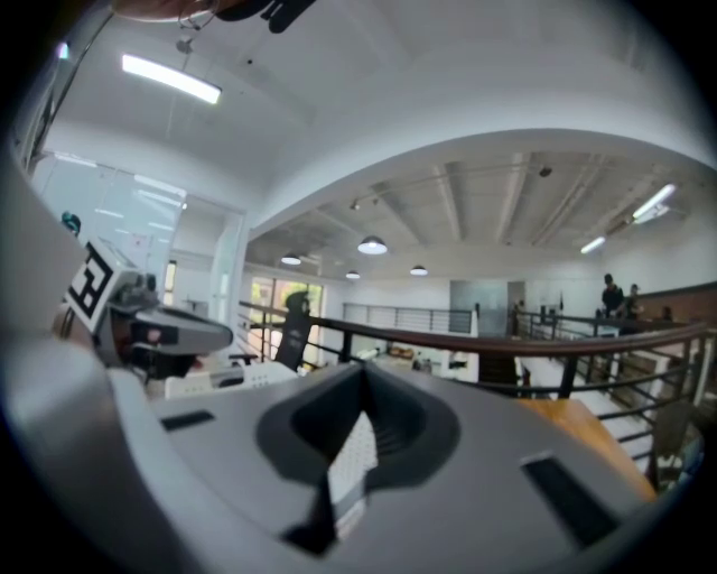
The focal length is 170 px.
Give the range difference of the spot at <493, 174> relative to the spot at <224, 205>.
0.56 metres
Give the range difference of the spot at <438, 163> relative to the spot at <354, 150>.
-0.29 metres
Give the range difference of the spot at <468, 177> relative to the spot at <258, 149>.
0.59 metres
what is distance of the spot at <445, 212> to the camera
4.28 metres
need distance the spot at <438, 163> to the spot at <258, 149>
3.15 metres
